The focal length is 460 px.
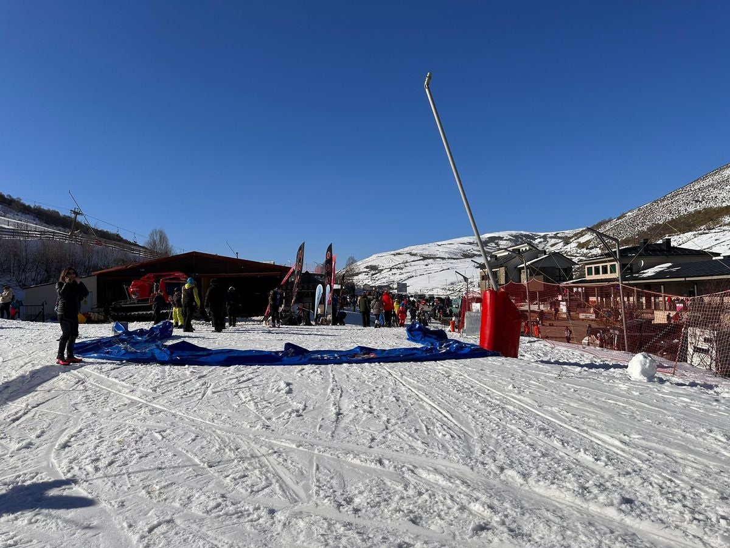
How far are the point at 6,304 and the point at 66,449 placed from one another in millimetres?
20976

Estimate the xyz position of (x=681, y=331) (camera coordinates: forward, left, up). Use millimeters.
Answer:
(9586, -6643, -1206)

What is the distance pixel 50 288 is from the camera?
2908 cm

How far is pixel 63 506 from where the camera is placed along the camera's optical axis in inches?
101

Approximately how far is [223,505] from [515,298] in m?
14.4

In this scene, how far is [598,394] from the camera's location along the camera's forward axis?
5133 millimetres

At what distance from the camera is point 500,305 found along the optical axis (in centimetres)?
787

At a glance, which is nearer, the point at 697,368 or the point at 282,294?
the point at 697,368

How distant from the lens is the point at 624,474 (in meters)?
2.98

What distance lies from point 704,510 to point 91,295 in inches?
1315

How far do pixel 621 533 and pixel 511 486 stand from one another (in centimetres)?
63

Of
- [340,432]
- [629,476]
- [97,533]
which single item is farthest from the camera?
[340,432]

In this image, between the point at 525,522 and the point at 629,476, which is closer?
the point at 525,522

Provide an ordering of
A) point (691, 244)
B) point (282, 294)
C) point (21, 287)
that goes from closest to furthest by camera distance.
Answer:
point (282, 294)
point (21, 287)
point (691, 244)

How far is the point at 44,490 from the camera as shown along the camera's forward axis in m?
2.78

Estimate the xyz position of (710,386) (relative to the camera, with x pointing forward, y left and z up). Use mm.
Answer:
(5926, -4477, -1464)

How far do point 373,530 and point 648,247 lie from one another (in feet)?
159

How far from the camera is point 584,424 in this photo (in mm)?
4035

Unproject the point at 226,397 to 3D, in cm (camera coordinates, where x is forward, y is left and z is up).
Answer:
(489, 148, -133)

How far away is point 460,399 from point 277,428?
2.06 metres

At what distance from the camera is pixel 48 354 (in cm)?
782

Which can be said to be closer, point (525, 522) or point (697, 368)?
point (525, 522)

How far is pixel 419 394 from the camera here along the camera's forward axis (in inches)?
202
